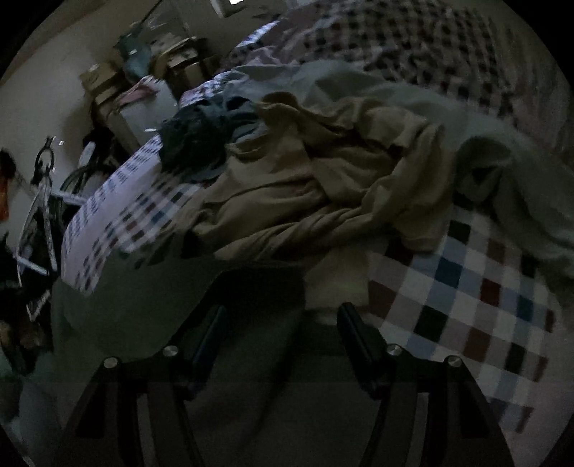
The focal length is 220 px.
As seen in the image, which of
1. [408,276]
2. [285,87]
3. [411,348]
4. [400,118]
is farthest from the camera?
[285,87]

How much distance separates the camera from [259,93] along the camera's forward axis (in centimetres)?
44.4

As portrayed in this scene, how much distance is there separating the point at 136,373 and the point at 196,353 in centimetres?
2.7

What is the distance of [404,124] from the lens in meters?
0.18

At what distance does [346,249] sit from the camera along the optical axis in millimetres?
182

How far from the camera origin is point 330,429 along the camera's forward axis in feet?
0.35

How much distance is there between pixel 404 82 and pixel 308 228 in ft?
1.34

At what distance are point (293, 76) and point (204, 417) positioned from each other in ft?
1.96

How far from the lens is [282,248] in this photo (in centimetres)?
18.1

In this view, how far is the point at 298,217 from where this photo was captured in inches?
8.31

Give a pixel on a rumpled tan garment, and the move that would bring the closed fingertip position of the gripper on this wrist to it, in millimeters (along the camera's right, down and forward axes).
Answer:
[305, 194], offset (21, -91, 83)

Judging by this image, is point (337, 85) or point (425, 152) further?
point (337, 85)

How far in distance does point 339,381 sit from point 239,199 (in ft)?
0.63

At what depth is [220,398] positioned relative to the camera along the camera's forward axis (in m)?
0.13

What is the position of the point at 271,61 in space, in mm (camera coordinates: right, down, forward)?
(-34, -571, 489)

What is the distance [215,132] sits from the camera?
1.141 feet

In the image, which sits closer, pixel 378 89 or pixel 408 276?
pixel 408 276

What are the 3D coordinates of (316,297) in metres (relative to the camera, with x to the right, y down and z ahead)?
(0.026, 0.037, 0.168)
